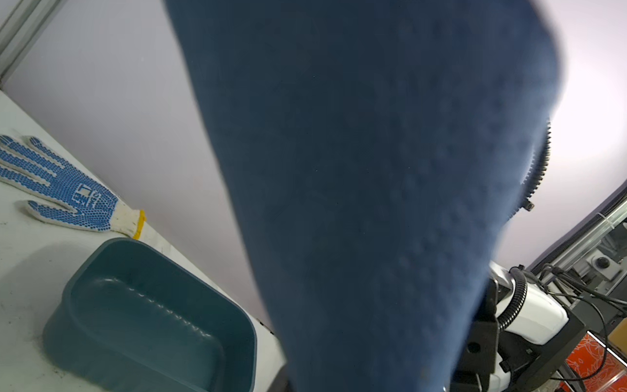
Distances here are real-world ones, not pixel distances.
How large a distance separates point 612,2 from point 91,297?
97.2 cm

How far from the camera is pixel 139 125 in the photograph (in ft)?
2.21

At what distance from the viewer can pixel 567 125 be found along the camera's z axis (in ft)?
2.04

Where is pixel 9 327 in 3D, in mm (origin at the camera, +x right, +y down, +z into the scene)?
(-302, 124, 367)

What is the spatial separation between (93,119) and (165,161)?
14.5 centimetres

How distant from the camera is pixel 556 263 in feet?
2.21

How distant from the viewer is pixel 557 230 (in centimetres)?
67.8

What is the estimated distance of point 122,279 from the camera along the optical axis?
0.49 meters

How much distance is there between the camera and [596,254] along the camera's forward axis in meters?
0.66

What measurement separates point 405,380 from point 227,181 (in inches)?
2.00

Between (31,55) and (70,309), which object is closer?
(70,309)

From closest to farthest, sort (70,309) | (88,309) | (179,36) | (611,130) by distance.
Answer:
(179,36) < (70,309) < (88,309) < (611,130)

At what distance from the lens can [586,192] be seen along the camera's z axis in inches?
25.77

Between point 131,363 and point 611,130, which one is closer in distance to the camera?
point 131,363

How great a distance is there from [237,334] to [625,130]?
0.85 metres

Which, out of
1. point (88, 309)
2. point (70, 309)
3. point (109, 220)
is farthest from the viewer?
point (109, 220)

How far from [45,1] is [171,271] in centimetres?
49.3

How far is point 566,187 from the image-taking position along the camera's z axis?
0.65 metres

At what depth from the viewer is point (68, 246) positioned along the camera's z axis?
48.4 cm

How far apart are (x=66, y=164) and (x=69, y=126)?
13.9 centimetres

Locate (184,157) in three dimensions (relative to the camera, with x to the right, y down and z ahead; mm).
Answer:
(-250, -71, 685)

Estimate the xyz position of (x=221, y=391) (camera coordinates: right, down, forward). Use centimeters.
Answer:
(-12.4, 25.5, 47.3)
